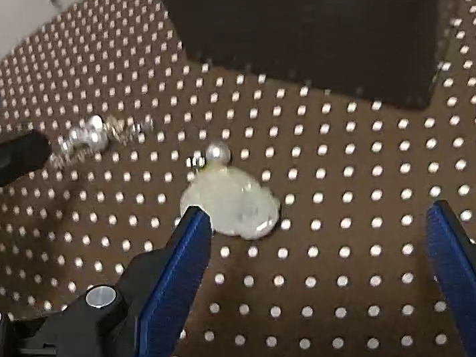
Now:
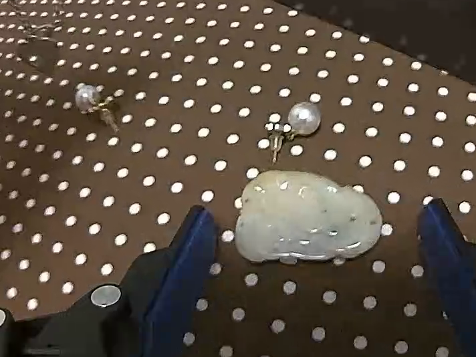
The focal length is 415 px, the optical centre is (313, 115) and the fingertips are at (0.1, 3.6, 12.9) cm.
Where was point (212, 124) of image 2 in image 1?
[152, 169]
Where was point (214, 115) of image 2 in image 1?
[152, 162]
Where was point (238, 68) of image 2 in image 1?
[167, 122]
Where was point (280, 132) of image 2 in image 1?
[201, 166]
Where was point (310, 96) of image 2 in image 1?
[221, 134]
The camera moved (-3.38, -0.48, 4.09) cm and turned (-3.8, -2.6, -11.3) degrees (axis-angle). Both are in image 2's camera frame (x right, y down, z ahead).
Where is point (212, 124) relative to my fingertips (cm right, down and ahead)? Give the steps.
Same point in image 1: (152, 169)
Lens distortion: too large to triangulate
Depth ≈ 15.4 cm
Right of the camera = (x − centre x) × depth ÷ focal length = (212 − 313) × 15.4 ÷ 415 = -3.7 cm
Down from the camera = (y − centre y) × depth ÷ focal length = (124 − 115) × 15.4 ÷ 415 = 0.3 cm
Offset = (right, down, depth) − fingertips = (-3.7, 0.3, 15.4) − (0.1, 3.6, 12.9) = (-3.8, -3.3, 2.5) cm
Would the fingertips close on that exact spot? no
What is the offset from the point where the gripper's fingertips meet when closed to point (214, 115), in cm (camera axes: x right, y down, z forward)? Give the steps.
Same point in image 1: (152, 162)
Lens distortion: too large to triangulate
Depth ≈ 15.6 cm
Right of the camera = (x − centre x) × depth ÷ focal length = (214 − 313) × 15.6 ÷ 415 = -3.7 cm
Down from the camera = (y − centre y) × depth ÷ focal length = (115 − 115) × 15.6 ÷ 415 = 0.0 cm
Offset = (right, down, depth) − fingertips = (-3.7, 0.0, 15.6) − (0.1, 3.6, 12.9) = (-3.8, -3.6, 2.7) cm
Would the fingertips close on that exact spot? no
